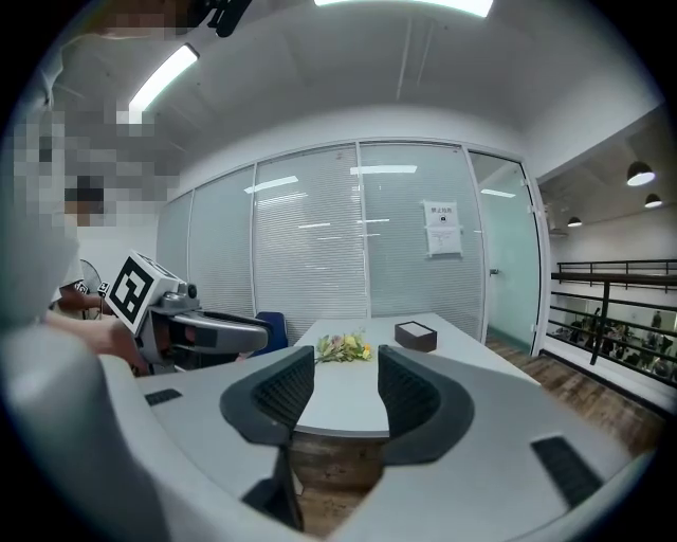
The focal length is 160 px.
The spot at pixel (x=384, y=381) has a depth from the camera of 9.7 cm.
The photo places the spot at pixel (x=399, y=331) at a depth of 80.6 cm.
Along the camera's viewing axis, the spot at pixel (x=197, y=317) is 13.1 cm out.
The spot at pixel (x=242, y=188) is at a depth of 152.6 cm.
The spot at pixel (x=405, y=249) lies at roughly 128.9 cm from the camera.
